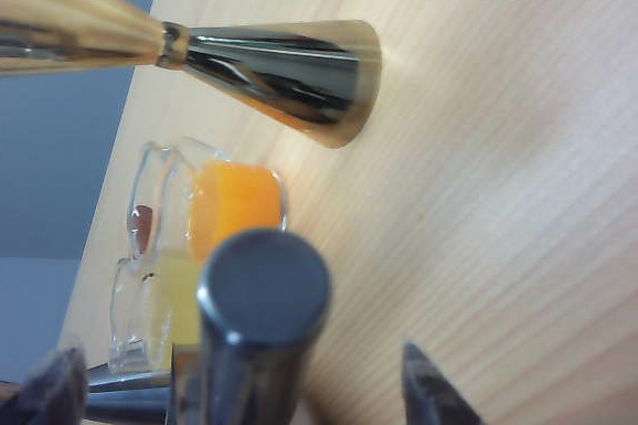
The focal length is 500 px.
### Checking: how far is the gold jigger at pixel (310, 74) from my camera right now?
18.0 cm

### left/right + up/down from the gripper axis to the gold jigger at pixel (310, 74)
right by 1.4 cm, up by 1.3 cm

